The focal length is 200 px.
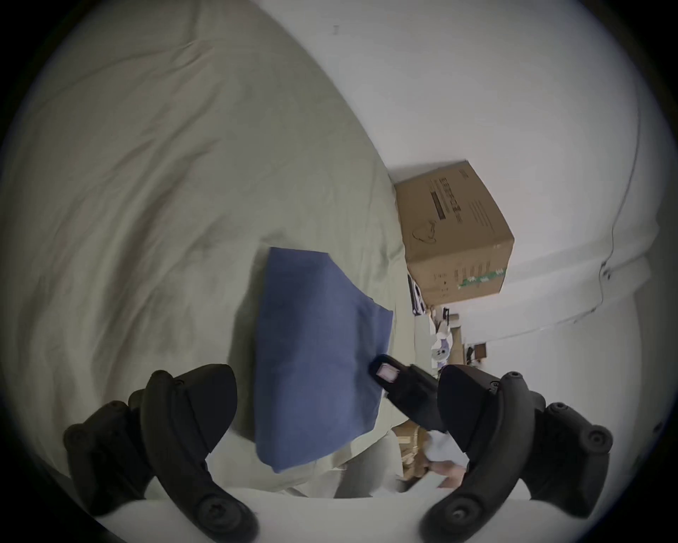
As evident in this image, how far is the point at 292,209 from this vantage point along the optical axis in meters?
0.234

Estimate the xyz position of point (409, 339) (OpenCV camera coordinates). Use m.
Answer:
(0.236, 0.224, 0.625)

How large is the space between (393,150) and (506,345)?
304.8 cm

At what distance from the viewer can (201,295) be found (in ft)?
0.408

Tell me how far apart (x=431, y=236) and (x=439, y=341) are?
1.502 ft

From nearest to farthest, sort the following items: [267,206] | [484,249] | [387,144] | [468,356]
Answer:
1. [267,206]
2. [484,249]
3. [387,144]
4. [468,356]

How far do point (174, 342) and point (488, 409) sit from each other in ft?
0.559

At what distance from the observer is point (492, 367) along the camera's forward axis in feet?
7.143

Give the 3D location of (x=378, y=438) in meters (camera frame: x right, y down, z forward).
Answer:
(0.083, 0.349, 0.324)

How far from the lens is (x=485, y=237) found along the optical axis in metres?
0.684

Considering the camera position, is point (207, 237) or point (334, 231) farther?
point (334, 231)

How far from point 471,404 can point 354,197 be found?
0.435m

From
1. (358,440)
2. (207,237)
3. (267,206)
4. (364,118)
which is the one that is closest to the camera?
(207,237)

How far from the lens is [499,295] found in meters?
2.064

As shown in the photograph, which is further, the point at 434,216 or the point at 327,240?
the point at 434,216

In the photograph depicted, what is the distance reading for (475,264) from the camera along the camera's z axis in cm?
77.3

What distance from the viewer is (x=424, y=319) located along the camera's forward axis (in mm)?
740

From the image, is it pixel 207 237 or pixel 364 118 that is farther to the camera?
pixel 364 118

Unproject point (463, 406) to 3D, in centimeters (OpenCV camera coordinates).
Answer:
(5.2, 5.6, 6.1)

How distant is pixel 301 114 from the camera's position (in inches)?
12.10

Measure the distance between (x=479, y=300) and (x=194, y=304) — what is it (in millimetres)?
2901

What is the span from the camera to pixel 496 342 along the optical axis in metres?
2.275

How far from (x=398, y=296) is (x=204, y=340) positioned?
21.26 inches
